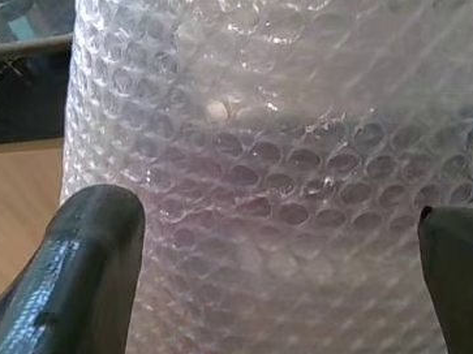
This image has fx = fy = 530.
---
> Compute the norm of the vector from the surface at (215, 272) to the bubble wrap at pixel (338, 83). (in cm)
6.9
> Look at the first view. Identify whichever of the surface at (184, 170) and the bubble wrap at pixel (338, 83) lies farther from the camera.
surface at (184, 170)
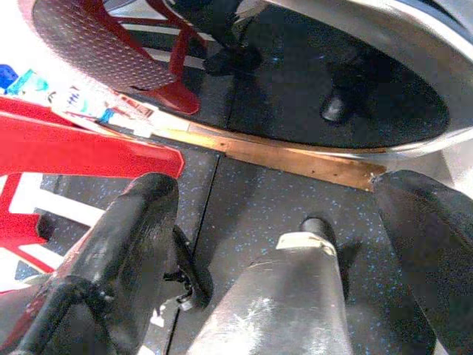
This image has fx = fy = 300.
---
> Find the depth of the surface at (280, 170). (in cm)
64.2
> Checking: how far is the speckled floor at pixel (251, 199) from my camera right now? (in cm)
65.1
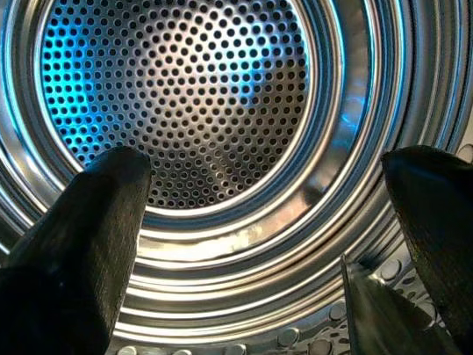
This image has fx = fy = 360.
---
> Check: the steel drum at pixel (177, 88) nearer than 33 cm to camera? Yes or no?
No
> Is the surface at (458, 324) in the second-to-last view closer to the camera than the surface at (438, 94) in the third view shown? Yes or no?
Yes
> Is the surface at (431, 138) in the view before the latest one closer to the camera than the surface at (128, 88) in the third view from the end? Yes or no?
No
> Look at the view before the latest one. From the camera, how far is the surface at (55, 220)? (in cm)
79.0
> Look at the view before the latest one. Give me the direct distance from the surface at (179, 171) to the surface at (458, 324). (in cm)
65.0
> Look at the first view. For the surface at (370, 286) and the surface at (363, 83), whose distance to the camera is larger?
surface at (370, 286)
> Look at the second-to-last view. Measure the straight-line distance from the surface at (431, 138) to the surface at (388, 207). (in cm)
30.0
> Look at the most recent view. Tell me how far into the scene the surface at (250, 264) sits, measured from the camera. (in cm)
42.8
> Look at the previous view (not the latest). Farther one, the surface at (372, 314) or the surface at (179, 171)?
surface at (179, 171)
